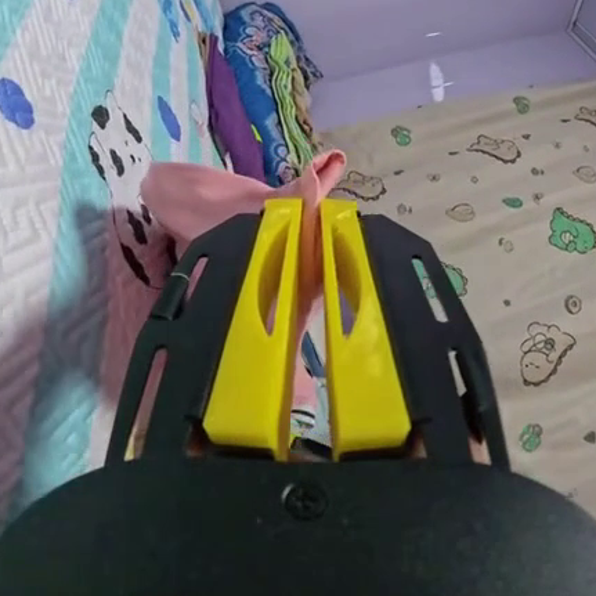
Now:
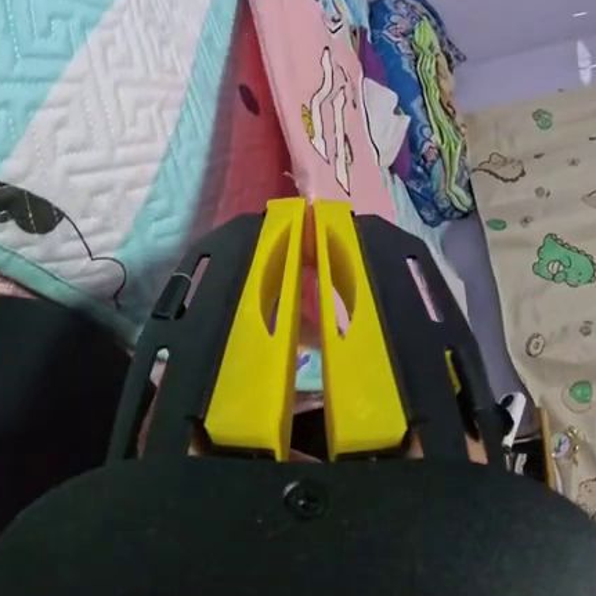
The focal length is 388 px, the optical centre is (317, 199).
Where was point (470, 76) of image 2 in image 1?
[324, 95]
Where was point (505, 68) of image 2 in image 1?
[361, 86]
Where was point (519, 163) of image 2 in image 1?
[378, 181]
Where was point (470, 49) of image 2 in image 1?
[326, 66]
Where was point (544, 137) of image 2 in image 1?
[403, 154]
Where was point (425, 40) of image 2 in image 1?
[281, 55]
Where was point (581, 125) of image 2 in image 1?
[440, 140]
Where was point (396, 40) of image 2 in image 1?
[250, 53]
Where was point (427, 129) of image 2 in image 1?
[283, 148]
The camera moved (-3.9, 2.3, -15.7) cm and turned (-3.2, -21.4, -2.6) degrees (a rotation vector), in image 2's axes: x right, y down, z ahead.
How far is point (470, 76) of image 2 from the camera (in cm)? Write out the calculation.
In image 1: (324, 95)
Lens distortion: too large to triangulate
Estimated depth ≈ 249.9 cm
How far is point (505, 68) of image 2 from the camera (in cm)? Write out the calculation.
In image 1: (361, 86)
Lens distortion: too large to triangulate
Estimated depth ≈ 241.1 cm
